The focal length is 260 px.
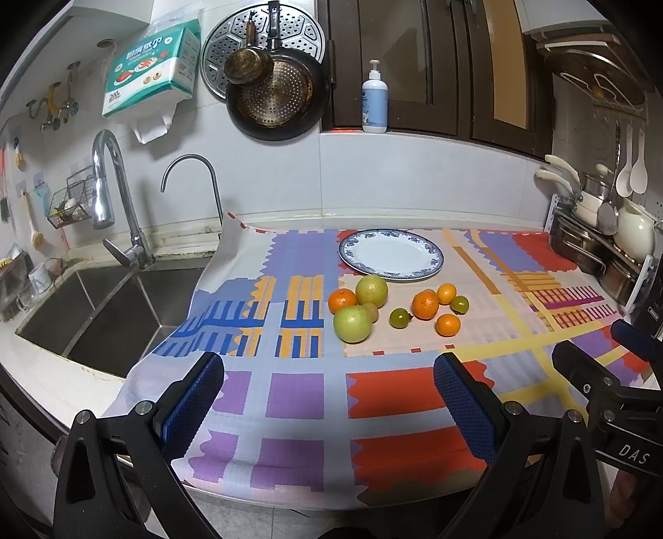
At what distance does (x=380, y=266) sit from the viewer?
1.570 ft

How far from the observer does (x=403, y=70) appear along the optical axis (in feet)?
1.539

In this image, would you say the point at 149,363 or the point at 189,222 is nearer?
the point at 149,363

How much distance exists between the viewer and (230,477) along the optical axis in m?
0.172

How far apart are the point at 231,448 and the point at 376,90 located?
2.201 ft

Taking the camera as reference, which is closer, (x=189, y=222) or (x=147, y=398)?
(x=147, y=398)

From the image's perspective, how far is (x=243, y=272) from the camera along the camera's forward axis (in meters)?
0.489

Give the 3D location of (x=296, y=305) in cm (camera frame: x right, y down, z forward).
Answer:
(-5.0, 3.7, 39.5)

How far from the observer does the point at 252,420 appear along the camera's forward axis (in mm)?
232

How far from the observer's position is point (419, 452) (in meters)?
0.195

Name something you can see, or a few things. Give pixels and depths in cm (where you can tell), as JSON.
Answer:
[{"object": "sink", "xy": [83, 315]}, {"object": "small dark green fruit", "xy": [400, 317], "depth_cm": 33.6}, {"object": "tap", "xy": [102, 200]}, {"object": "soap bottle", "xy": [375, 102], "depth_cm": 46.2}]

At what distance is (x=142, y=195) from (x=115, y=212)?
0.144 m

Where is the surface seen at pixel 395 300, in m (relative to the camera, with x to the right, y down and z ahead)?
(0.108, 0.030, 0.398)

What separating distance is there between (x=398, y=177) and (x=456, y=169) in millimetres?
158

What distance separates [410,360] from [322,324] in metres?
0.134

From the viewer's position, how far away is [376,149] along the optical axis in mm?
521

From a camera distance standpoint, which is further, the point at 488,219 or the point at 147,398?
the point at 488,219

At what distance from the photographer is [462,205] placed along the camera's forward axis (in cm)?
59.0
